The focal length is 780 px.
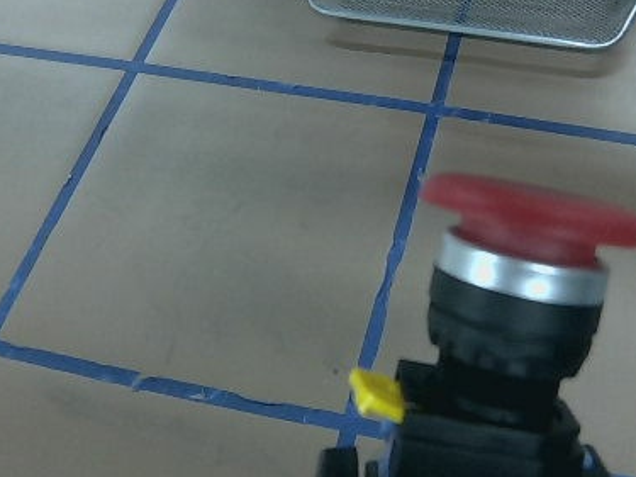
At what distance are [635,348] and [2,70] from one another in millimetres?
517

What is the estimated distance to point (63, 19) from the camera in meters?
0.67

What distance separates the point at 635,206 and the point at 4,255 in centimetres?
42.5

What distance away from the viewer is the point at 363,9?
621 mm

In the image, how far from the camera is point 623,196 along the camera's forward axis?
50.8 centimetres

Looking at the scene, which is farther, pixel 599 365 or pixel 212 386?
pixel 212 386

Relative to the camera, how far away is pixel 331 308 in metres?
0.50

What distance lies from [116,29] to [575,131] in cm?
37.6

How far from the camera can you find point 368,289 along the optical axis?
502 millimetres

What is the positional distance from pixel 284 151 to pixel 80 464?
0.790 feet

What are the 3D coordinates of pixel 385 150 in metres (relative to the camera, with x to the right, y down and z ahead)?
(0.048, -0.063, 0.554)

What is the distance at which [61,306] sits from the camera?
527 mm

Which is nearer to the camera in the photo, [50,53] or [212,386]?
[212,386]

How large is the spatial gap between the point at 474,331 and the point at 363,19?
522 mm

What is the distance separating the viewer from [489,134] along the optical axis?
549mm

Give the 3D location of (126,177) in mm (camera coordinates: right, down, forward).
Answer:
(-136, -44, 574)

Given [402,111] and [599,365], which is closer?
[599,365]

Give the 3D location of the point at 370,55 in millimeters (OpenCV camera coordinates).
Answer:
(41, -142, 603)

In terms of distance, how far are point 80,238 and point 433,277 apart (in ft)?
1.49

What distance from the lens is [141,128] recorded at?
0.60 m

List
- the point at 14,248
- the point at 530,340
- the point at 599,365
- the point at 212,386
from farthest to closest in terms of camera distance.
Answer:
the point at 14,248 > the point at 212,386 > the point at 599,365 > the point at 530,340

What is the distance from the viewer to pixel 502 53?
0.59 m

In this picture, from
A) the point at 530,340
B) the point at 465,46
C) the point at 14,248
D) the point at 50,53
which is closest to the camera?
the point at 530,340
